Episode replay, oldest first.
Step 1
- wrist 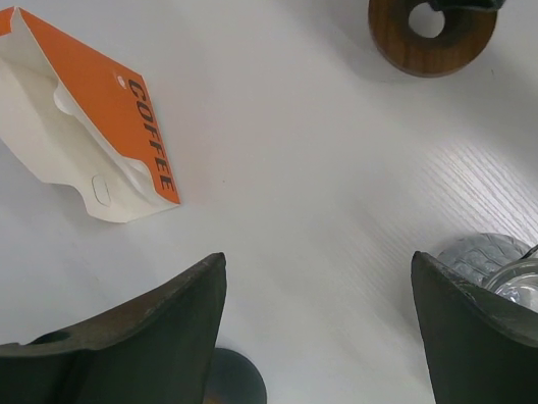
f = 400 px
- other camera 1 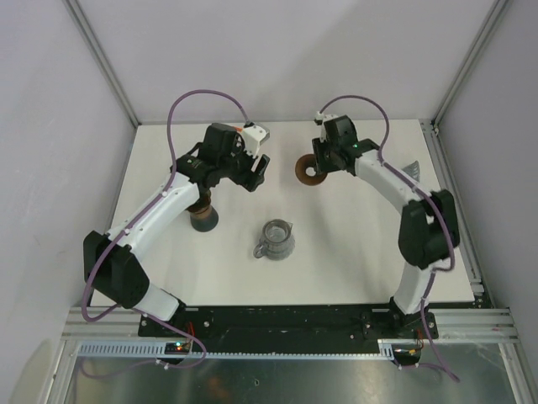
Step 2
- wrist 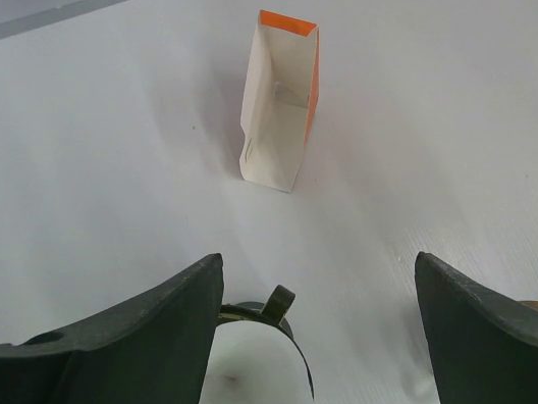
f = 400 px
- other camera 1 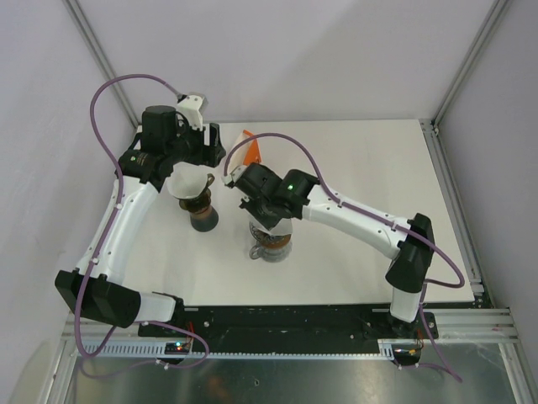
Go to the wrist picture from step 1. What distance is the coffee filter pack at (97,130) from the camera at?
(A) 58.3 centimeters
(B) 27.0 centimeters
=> B
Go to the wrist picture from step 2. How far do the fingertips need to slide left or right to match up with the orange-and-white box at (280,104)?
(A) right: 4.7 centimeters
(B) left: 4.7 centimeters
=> B
